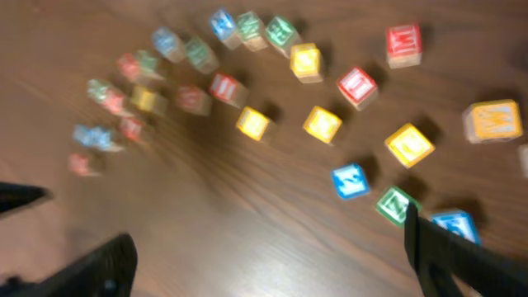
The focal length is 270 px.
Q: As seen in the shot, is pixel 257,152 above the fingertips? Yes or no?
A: Yes.
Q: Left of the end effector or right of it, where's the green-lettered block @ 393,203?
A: Right.
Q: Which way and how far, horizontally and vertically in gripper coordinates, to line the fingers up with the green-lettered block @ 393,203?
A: 12.8 centimeters to the right; 8.7 centimeters down.
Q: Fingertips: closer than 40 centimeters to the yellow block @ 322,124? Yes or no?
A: Yes.
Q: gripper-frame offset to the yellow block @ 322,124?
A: 6.7 centimeters to the right; 3.2 centimeters down; 21.5 centimeters forward.
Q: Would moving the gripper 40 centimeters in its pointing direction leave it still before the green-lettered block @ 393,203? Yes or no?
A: No.
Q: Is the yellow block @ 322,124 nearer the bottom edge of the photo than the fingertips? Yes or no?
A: No.
